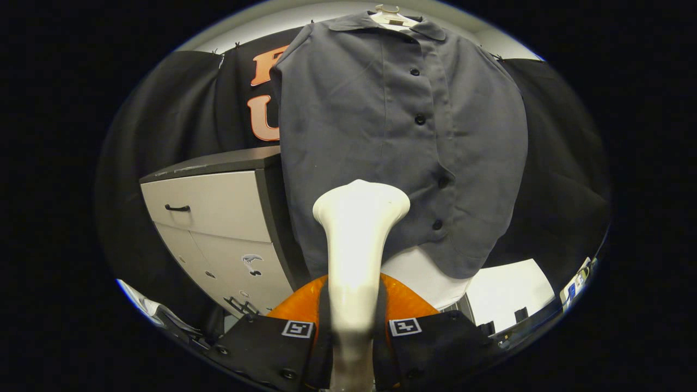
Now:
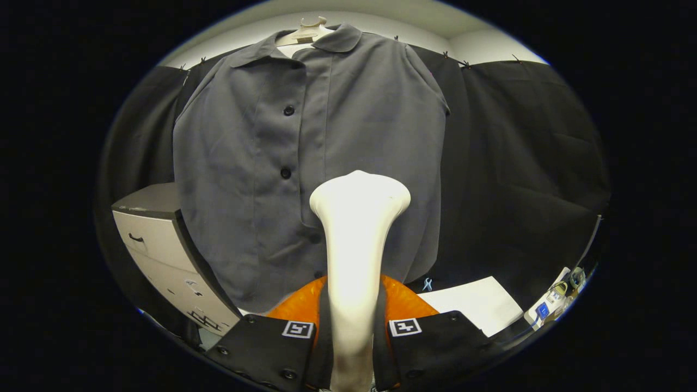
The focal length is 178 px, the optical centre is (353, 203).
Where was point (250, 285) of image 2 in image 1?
hidden
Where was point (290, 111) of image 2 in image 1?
[417, 72]
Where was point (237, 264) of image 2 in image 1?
hidden
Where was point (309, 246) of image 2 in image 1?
[435, 193]
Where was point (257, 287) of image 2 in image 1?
hidden
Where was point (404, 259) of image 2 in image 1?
[501, 213]
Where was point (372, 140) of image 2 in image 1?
[481, 107]
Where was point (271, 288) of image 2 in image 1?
hidden
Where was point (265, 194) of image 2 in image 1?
[398, 137]
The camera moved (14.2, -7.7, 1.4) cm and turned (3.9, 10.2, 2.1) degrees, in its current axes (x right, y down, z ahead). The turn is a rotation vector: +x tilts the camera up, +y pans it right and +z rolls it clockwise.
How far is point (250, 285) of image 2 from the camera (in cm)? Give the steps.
In image 1: hidden, so can't triangulate
Depth: about 25.4 cm
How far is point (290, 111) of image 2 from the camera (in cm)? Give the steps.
In image 1: (417, 72)
Lens distortion: too large to triangulate
Depth: about 20.5 cm
